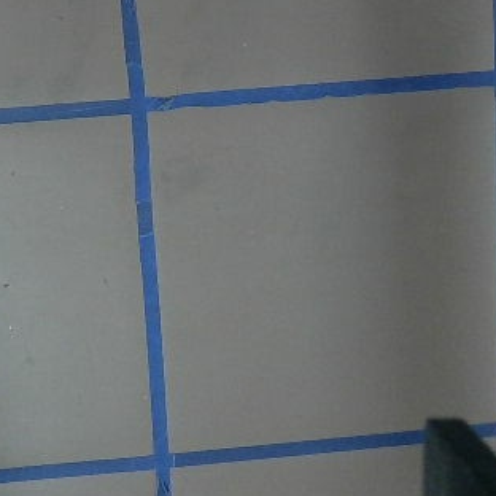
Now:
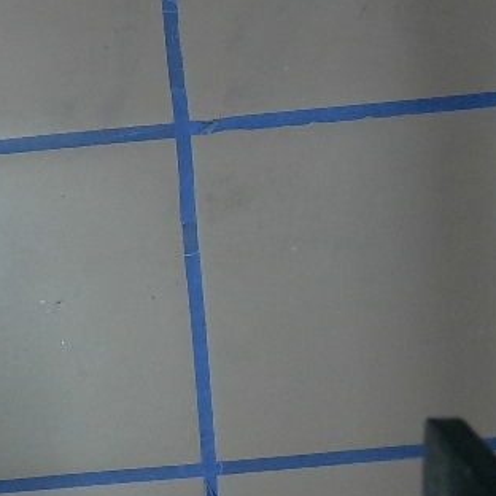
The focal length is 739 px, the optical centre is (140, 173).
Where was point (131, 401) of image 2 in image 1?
[81, 390]
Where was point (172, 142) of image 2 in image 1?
[127, 118]
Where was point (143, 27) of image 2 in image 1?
out of view
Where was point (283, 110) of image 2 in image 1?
[242, 87]
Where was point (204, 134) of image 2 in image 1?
[160, 110]
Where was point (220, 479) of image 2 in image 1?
[172, 472]
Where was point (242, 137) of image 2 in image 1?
[199, 115]
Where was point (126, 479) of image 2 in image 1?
[74, 472]
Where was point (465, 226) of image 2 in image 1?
[423, 210]
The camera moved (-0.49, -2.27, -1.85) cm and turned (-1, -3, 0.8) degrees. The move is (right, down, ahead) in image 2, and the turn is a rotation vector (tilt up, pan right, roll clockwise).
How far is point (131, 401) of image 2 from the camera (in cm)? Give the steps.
In image 1: (81, 390)
Lens distortion: small
Without the rotation = (81, 390) rotated by (1, 3, -0.8) degrees = (123, 376)
Disparity in y = 376 - 401 = -25 px
Pixels from centre = 376 - 173 = 203 px
Depth = (focal length * move down - pixels from centre * move ahead) / disparity = (739 * (-2.27) - 203 * (-1.85)) / (-25) = (-1677.53 - (-375.55)) / (-25) = -1301.98 / (-25) = 52.1 cm
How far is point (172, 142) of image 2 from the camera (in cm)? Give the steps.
In image 1: (127, 118)
Lens distortion: small
Without the rotation = (127, 118) rotated by (1, 3, -0.8) degrees = (165, 105)
Disparity in y = 105 - 142 = -37 px
Pixels from centre = 105 - 173 = -68 px
Depth = (focal length * move down - pixels from centre * move ahead) / disparity = (739 * (-2.27) - (-68) * (-1.85)) / (-37) = (-1677.53 - 125.8) / (-37) = -1803.33 / (-37) = 48.7 cm
